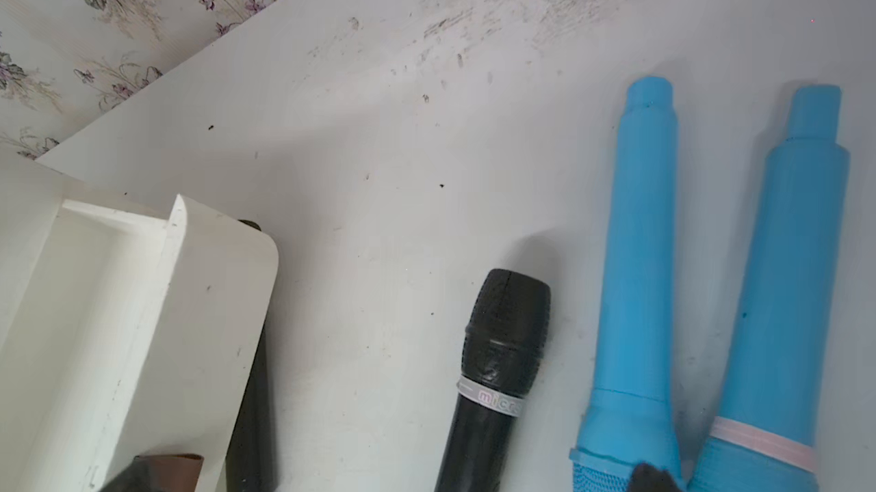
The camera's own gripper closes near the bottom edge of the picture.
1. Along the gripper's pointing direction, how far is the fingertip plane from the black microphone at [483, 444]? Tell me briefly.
Something like 11.5 cm.
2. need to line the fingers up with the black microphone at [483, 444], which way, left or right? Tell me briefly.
Pretty sure it's right.
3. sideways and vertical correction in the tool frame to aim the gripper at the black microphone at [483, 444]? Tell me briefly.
You'd move 5.3 cm right and 12.4 cm down.
